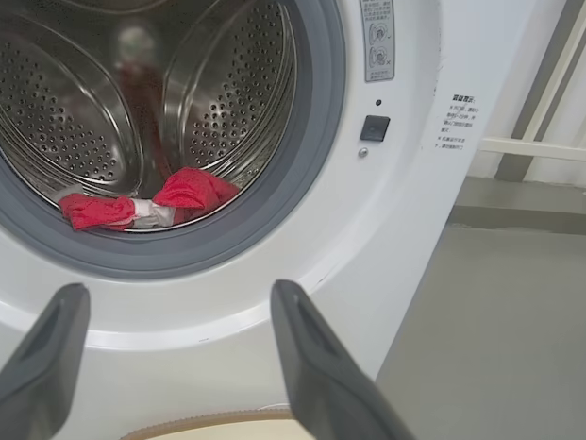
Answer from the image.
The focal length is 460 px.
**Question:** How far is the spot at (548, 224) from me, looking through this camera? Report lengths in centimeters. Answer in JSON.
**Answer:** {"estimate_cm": 176.6}

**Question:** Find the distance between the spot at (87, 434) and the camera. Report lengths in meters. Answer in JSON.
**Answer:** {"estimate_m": 0.506}

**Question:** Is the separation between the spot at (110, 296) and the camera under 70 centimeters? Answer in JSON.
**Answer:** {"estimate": true}

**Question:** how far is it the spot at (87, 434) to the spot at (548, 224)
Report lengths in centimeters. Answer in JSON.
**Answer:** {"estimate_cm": 167.6}

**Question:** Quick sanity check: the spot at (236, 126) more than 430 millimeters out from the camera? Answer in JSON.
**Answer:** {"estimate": true}

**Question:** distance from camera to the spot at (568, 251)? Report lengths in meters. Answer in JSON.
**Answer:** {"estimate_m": 1.653}

